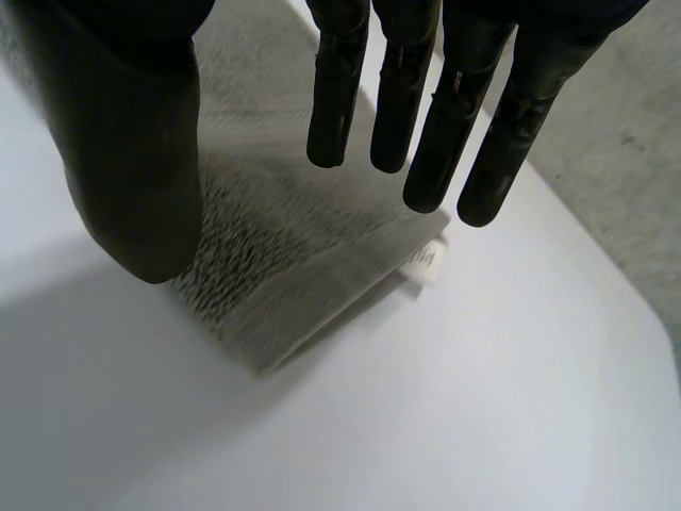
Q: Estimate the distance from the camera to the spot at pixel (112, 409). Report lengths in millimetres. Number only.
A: 116
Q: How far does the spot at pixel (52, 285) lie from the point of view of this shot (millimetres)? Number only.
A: 124
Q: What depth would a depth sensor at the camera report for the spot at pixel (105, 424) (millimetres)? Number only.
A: 114
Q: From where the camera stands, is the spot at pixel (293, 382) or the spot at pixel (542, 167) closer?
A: spot at pixel (293, 382)
